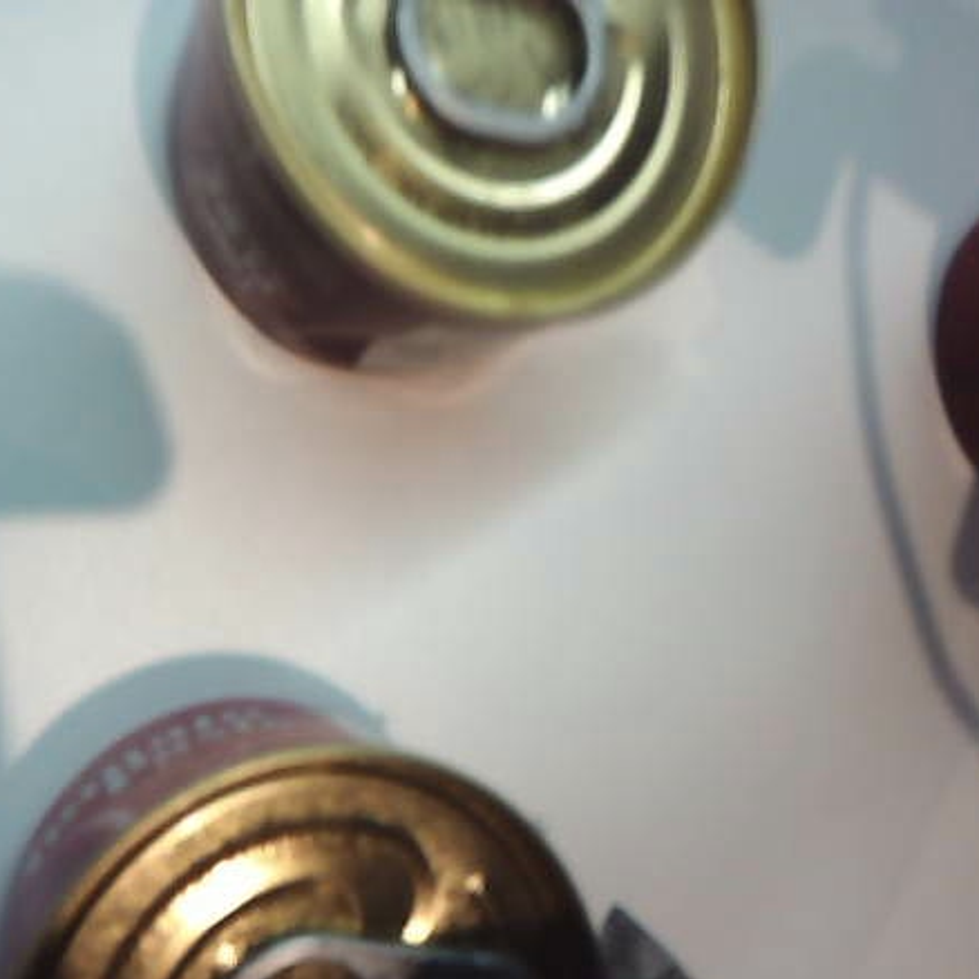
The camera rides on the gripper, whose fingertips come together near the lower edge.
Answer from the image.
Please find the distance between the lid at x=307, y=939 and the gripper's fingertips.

About 10 millimeters.

